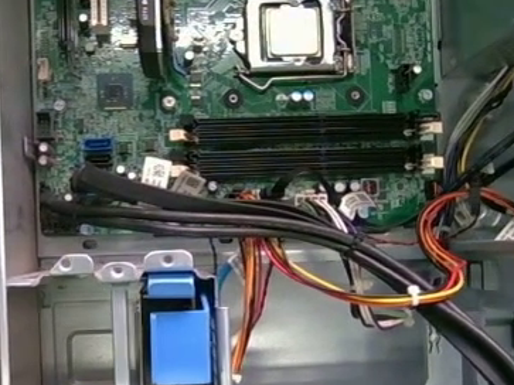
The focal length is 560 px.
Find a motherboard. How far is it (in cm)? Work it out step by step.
Pixel: (227, 50)
Edges: (34, 64), (432, 64)
Size in pixels = 432 - 34 = 398 px
Real size: about 24.2 cm
Depth = focal length * real size / size in pixels = 560 * 24.2 / 398 = 34.1 cm
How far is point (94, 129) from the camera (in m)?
0.337
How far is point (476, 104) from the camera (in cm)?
33.4
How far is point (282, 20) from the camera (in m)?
0.335
